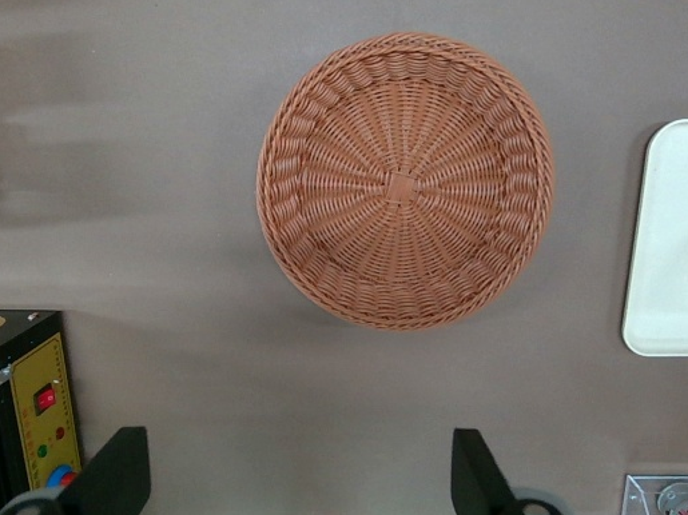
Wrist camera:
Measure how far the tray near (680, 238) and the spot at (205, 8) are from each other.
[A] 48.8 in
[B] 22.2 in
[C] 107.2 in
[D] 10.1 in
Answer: B
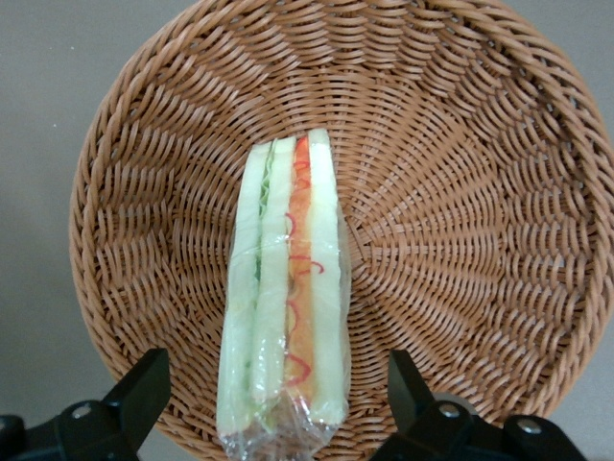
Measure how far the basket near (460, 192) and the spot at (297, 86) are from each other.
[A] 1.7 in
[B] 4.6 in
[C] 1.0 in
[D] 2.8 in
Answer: B
